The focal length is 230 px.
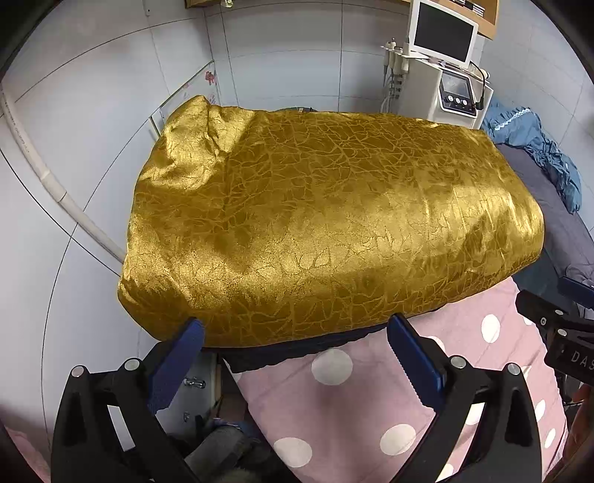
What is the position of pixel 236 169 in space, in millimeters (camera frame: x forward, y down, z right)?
(178, -68, -49)

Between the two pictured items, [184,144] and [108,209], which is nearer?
[184,144]

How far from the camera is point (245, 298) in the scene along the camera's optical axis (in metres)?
0.13

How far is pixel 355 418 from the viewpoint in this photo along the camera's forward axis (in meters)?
0.28

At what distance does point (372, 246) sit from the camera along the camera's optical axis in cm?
14.7

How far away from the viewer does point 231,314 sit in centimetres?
13.4

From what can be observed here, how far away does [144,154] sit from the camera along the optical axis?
0.50 metres

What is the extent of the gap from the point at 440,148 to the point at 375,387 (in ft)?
1.16

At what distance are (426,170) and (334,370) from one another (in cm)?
30.8

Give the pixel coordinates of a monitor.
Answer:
(443, 31)

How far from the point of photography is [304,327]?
14.6 cm

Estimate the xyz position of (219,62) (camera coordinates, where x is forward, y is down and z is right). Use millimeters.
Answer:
(961, -1124, -452)

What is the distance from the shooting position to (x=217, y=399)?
87.9 cm

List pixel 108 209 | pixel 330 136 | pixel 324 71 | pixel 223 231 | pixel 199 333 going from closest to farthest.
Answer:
pixel 199 333, pixel 223 231, pixel 330 136, pixel 108 209, pixel 324 71

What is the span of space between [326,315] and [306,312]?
15 millimetres

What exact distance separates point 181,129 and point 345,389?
403mm

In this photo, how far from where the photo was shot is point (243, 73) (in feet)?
3.45

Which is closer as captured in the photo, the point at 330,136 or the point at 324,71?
the point at 330,136
